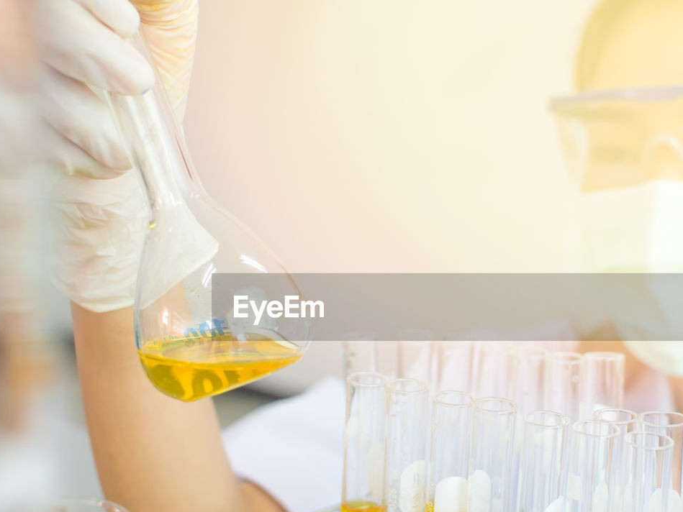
What is the distance between the glass test tube located at <361, 486> and the erlenmeyer flask located at <201, 270>, measured point to point, in millimetres? 124
